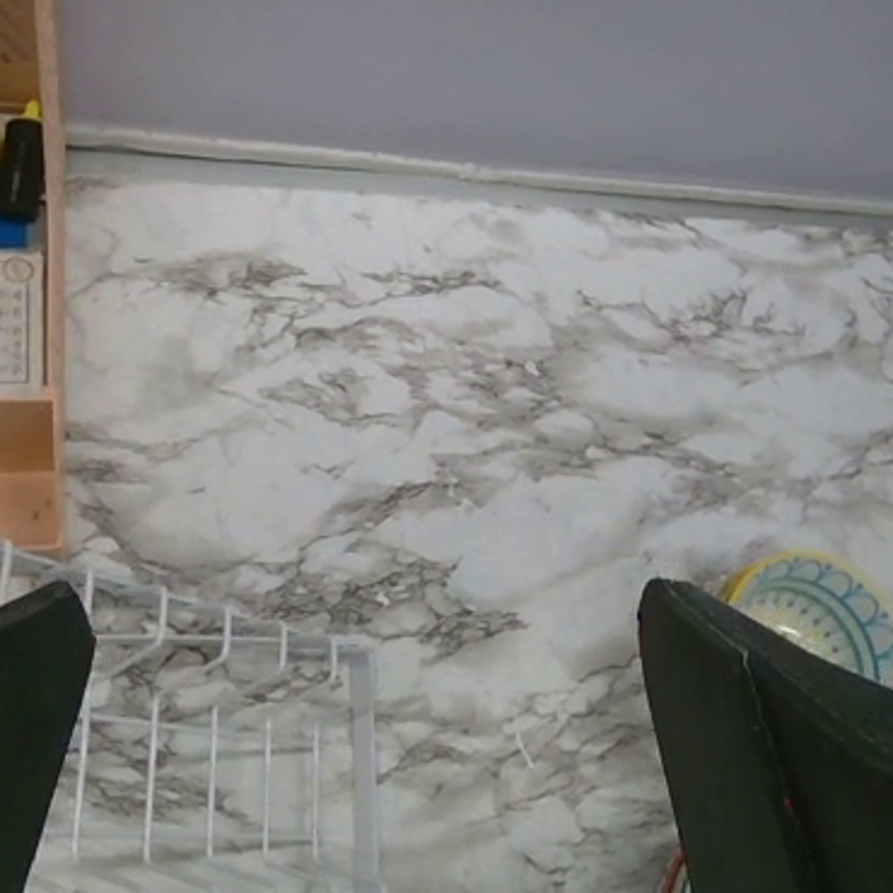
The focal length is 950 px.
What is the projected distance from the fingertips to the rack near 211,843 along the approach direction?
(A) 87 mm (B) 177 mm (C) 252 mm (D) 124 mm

(A)

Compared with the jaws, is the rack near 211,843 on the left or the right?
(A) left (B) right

(A)

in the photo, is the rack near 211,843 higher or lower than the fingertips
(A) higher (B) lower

(B)

